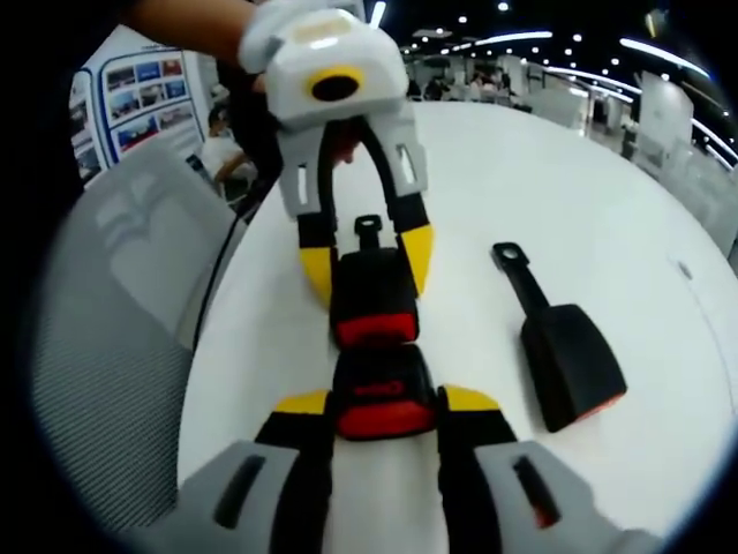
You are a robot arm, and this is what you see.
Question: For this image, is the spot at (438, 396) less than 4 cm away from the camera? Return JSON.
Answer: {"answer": false}

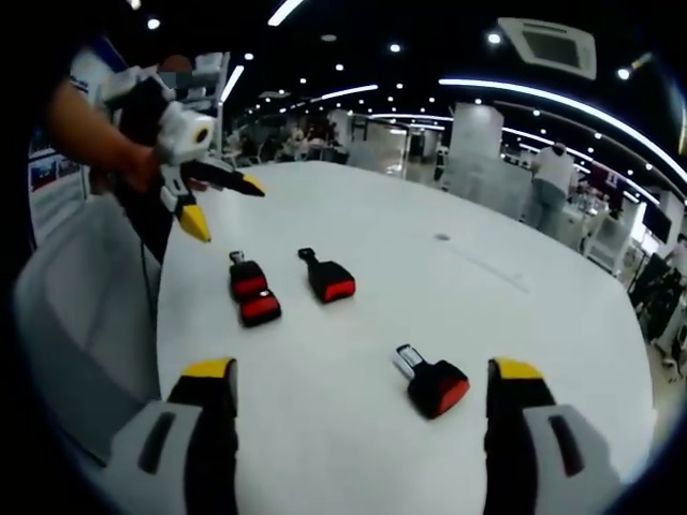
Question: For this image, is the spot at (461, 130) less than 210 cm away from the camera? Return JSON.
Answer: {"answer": false}

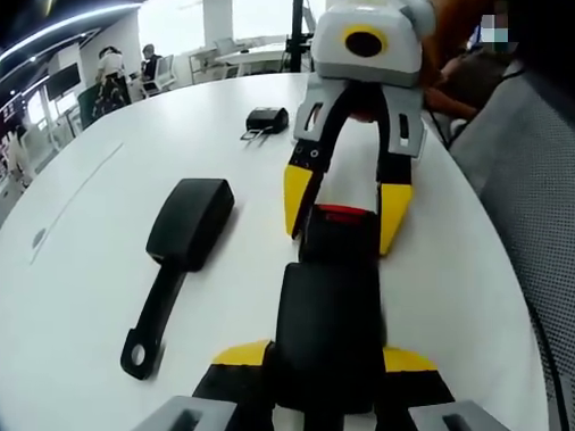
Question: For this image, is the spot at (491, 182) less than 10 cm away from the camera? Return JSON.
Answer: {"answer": false}

